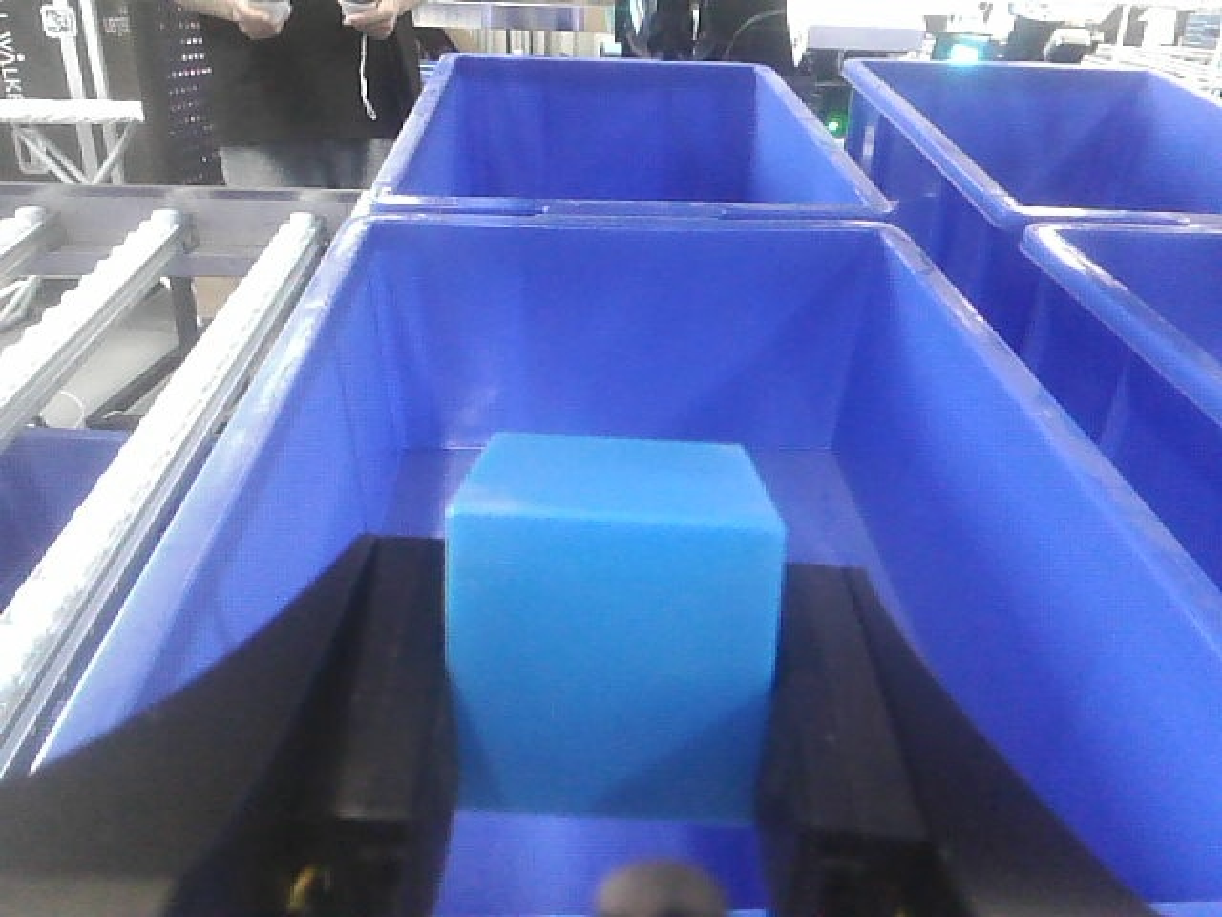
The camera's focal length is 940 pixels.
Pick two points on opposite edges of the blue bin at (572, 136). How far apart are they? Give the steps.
Physical size ≈ 33.7 cm
Edge pixels: (401, 132), (834, 143)
Size in pixels = √((834 - 401)² + (143 - 132)²) = 433 px
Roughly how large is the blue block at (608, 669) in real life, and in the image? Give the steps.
Physical size ≈ 4.2 cm
Edge pixels: (602, 813), (620, 441)
Size in pixels = √((620 - 602)² + (813 - 441)²) = 372 px
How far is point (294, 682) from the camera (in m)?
0.08
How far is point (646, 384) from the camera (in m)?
0.63
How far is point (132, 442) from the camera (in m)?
0.66
